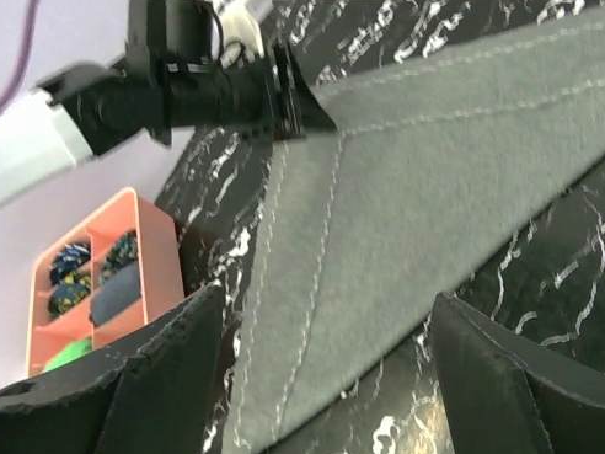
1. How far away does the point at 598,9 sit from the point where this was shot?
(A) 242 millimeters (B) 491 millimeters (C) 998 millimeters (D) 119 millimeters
B
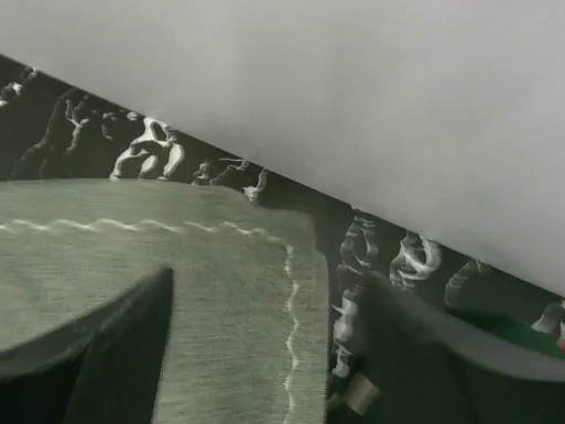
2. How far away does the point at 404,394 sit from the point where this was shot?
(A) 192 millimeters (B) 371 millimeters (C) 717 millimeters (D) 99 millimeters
D
